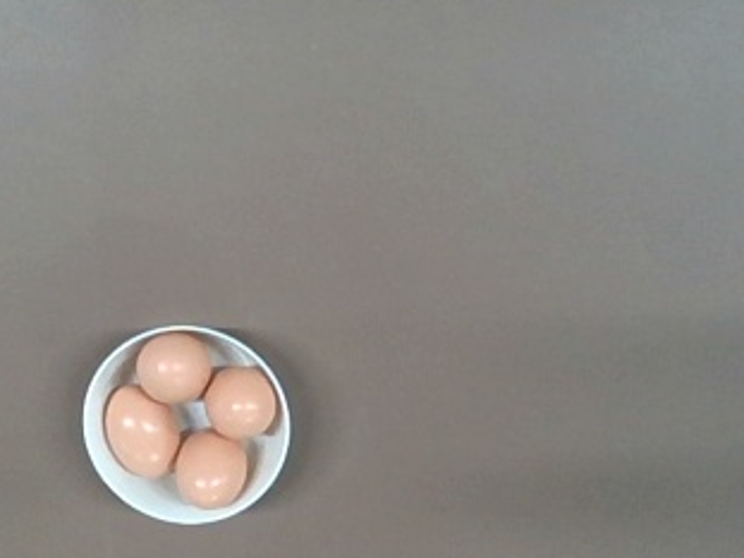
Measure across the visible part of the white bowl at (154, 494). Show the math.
True size ≈ 12.1 cm
Edge pixels: (84, 425), (290, 425)
Size in the image = 290 − 84 = 206 px
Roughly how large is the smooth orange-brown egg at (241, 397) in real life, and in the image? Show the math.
True size ≈ 3.9 cm
Edge pixels: (241, 367), (241, 437)
Size in the image = 437 − 367 = 70 px
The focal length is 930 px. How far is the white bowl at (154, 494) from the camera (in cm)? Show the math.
Depth = focal length × true size / size in the image = 930 × 12.1 / 206 = 54.6 cm
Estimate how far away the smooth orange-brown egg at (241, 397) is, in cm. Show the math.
Depth = focal length × true size / size in the image = 930 × 3.9 / 70 = 51.8 cm
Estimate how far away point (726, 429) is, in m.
0.560
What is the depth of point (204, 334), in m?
0.545
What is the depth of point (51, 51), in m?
0.520
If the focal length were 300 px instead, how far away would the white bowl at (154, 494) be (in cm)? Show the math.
Depth = focal length × true size / size in the image = 300 × 12.1 / 206 = 17.6 cm
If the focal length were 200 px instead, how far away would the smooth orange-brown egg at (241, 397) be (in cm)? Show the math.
Depth = focal length × true size / size in the image = 200 × 3.9 / 70 = 11.1 cm
